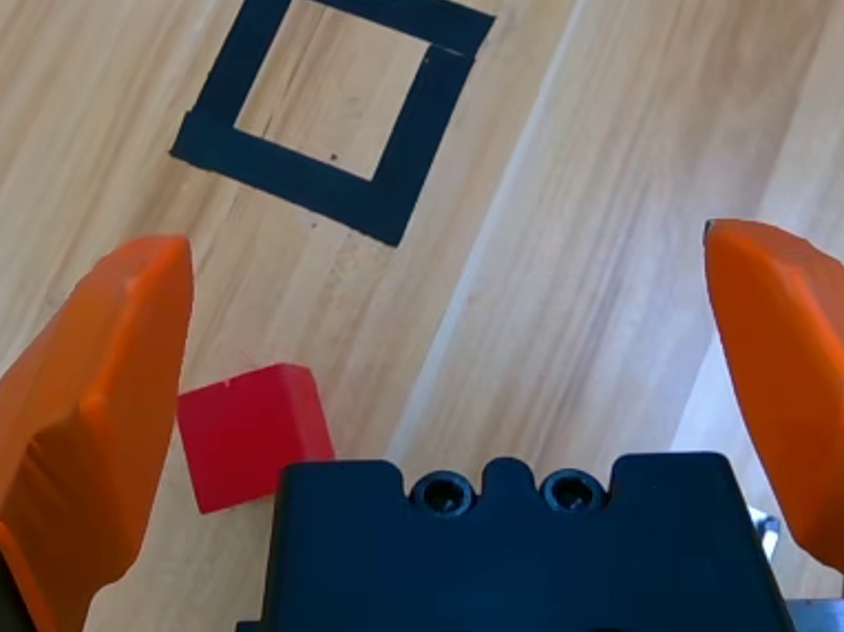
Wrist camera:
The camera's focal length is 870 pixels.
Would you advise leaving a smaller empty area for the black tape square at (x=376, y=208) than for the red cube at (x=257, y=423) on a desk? No
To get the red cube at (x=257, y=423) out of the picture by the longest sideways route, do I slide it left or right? Right
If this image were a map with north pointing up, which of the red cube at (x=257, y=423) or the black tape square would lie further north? The black tape square
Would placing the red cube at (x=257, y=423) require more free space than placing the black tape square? No
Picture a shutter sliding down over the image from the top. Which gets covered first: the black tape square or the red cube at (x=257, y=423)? The black tape square
